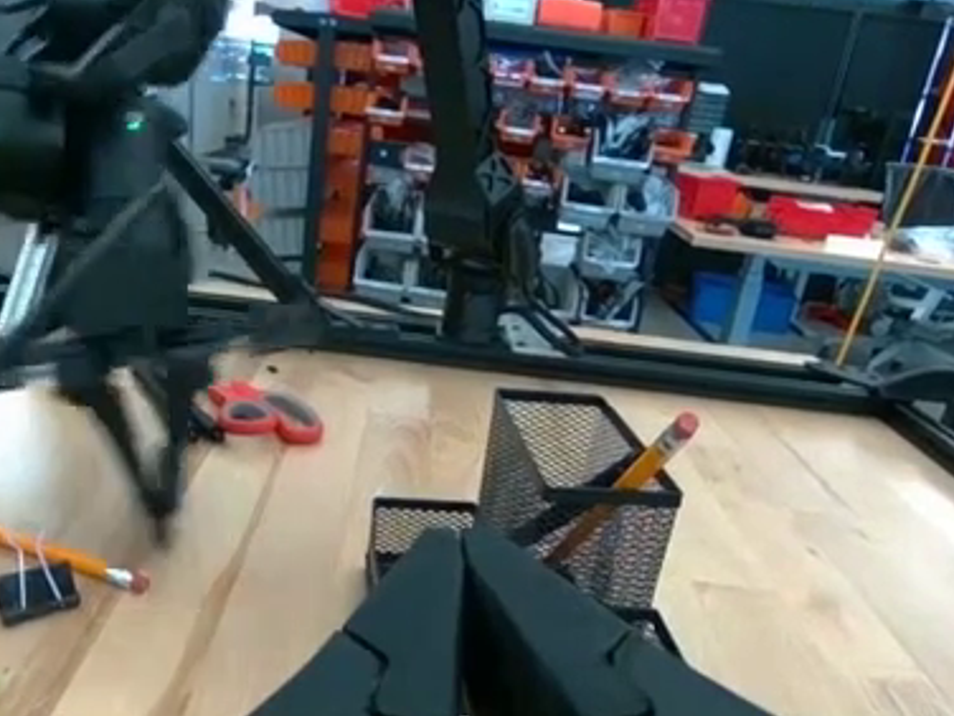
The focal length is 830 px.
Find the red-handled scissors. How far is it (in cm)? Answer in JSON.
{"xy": [260, 412], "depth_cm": 55.0}
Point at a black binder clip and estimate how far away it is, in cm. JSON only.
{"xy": [46, 595], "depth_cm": 35.1}
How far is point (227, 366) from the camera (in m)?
0.648
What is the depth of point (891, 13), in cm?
337.8
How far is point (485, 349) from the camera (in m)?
0.699
